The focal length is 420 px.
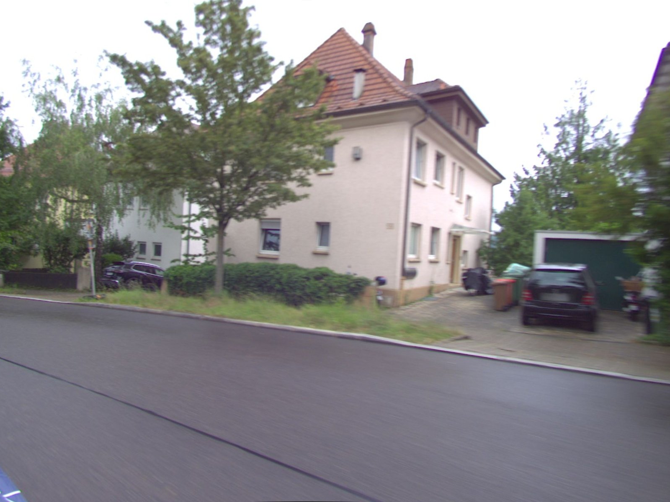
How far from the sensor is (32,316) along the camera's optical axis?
10251 mm

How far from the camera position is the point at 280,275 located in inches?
556

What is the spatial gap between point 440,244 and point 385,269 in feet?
14.5

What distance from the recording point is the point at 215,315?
32.5 ft

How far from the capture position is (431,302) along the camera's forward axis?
15.2m

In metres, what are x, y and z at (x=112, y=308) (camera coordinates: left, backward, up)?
(6.36, -11.58, -1.59)

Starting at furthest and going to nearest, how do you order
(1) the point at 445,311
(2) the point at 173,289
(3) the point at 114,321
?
1. (2) the point at 173,289
2. (1) the point at 445,311
3. (3) the point at 114,321

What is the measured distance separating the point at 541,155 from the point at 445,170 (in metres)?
19.8

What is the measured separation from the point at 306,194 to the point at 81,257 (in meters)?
19.1

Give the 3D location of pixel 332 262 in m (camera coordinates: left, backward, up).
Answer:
(0.10, -15.50, -0.39)

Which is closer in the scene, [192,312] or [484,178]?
[192,312]

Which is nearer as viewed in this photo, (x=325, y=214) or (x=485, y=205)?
(x=325, y=214)

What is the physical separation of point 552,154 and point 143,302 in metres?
27.9

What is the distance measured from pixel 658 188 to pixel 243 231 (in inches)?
545

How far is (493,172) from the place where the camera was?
2365cm

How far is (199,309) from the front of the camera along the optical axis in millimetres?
10345

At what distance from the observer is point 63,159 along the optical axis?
17844 mm

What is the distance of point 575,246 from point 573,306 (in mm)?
4996

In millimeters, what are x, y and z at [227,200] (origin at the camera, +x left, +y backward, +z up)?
(2772, -10605, 1266)

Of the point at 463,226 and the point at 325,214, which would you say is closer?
the point at 325,214

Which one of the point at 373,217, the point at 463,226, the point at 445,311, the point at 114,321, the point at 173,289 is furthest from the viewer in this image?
the point at 463,226

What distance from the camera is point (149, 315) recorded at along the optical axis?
10763 millimetres

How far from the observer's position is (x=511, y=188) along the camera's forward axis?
33000 millimetres
